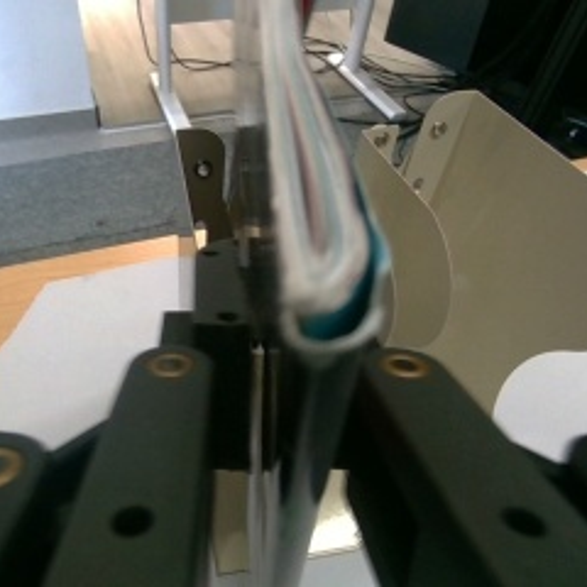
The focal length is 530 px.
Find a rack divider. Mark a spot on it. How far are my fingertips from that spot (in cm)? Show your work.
Where the fingertips would meet: pixel (270, 303), depth ≈ 11.2 cm
Rack divider: pixel (500, 258), depth ≈ 27.8 cm
Ahead = object depth - fingertip depth = 27.8 - 11.2 = 16.6 cm
Right of the fingertips ≈ 13.6 cm
Down from the fingertips ≈ -2.1 cm
Total distance = sqrt(ahead^2 + right^2 + down^2) = sqrt(16.6^2 + 13.6^2 + (-2.1)^2) = 21.6 cm
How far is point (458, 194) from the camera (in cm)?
30.0
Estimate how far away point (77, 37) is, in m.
1.554
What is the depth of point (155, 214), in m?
1.490
